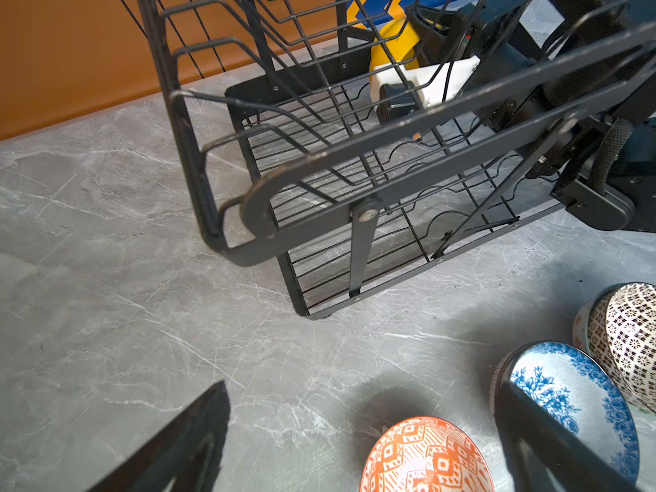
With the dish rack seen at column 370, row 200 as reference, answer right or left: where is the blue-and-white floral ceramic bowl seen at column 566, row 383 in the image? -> right
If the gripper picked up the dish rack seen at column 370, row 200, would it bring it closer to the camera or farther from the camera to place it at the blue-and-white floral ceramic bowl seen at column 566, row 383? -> farther
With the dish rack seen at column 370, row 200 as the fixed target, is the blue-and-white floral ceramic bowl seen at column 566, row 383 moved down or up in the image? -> up
